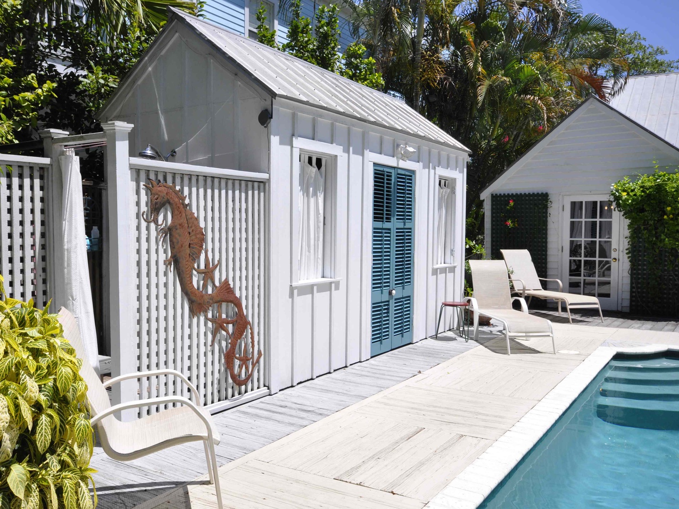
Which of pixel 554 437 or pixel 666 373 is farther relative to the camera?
pixel 666 373

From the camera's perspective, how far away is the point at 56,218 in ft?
13.9

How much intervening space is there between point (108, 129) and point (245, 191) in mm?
1515

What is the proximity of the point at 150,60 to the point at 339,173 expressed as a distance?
2433 mm

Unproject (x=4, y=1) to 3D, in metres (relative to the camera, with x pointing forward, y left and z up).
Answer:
(6.81, 3.92, 2.97)

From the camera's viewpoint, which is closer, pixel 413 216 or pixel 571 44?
pixel 413 216

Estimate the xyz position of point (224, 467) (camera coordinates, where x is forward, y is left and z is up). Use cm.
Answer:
(406, 80, -148)

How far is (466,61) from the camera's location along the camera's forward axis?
698 inches

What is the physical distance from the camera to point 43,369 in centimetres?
249

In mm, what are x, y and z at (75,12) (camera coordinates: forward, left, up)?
(7527, 3413, 3138)

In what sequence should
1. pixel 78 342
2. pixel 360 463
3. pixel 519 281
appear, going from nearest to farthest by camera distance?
pixel 78 342, pixel 360 463, pixel 519 281

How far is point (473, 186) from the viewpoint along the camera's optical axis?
2050cm

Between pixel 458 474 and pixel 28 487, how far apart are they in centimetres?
274

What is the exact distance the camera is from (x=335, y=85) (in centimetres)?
786

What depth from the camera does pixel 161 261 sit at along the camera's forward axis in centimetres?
477

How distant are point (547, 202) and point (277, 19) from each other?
7.41m

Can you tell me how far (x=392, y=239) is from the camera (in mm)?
7916

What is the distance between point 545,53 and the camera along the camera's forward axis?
19.0 meters

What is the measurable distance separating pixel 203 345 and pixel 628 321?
9101 millimetres

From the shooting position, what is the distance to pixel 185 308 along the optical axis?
4.97 m

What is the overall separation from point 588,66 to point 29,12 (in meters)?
18.2

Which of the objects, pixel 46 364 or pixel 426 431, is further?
pixel 426 431

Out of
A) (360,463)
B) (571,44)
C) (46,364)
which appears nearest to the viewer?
(46,364)
